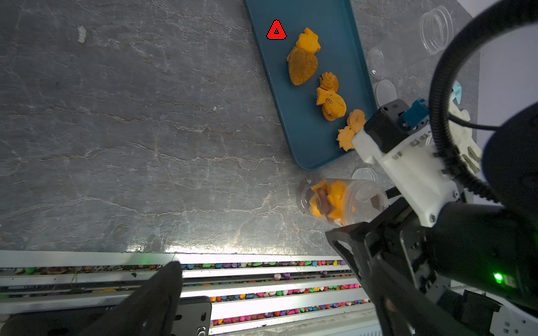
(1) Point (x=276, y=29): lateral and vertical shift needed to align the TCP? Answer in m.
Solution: right 0.009 and up 0.135
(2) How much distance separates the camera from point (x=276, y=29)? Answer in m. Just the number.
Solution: 0.307
